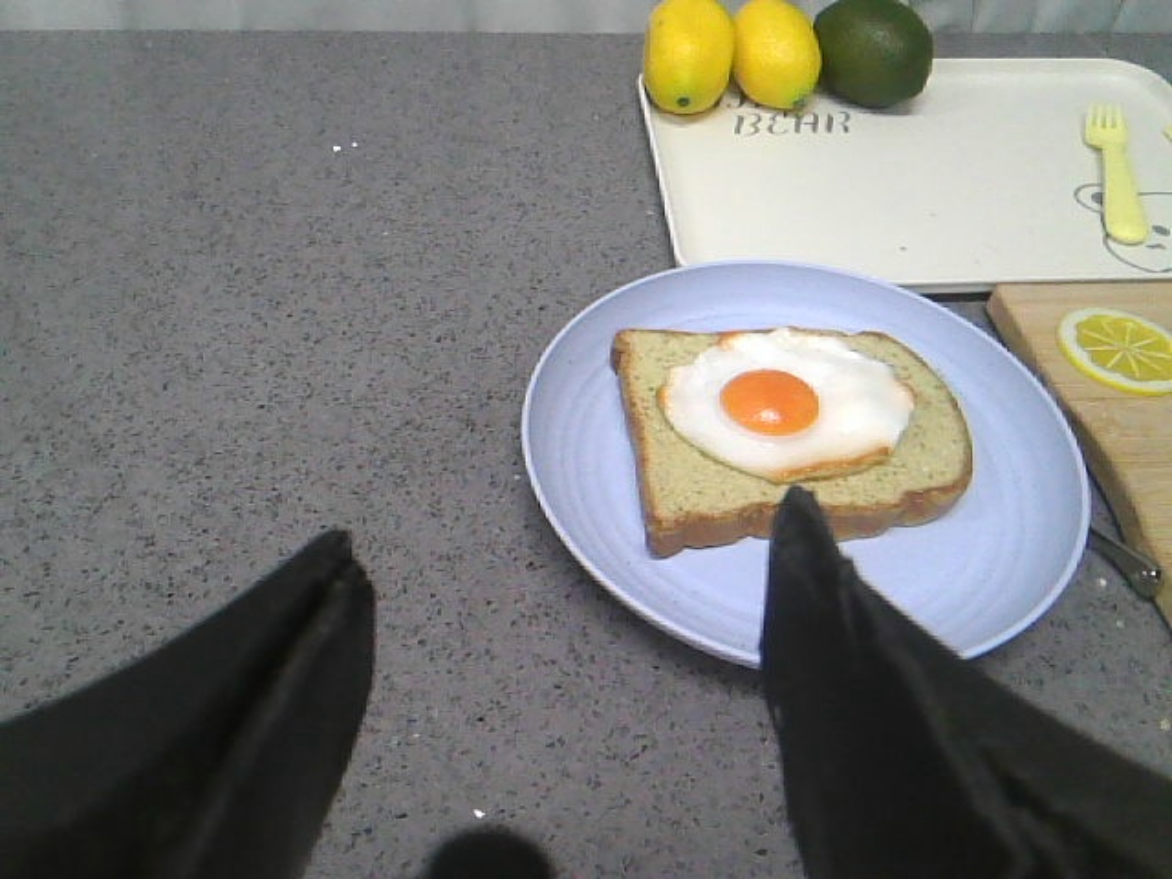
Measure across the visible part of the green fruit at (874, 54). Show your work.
True size ≈ 7.0 cm
Endpoints: (823, 54), (933, 54)
Size in pixels = 933 − 823 = 110 px
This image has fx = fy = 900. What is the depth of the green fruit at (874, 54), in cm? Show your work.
Distance = focal length × true size / size in pixels = 900 × 7.0 / 110 = 57.3 cm
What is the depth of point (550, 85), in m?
0.656
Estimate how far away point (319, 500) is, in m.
0.376
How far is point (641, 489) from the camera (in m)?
0.361
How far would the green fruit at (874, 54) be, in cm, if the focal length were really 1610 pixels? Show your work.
Distance = focal length × true size / size in pixels = 1610 × 7.0 / 110 = 102.5 cm
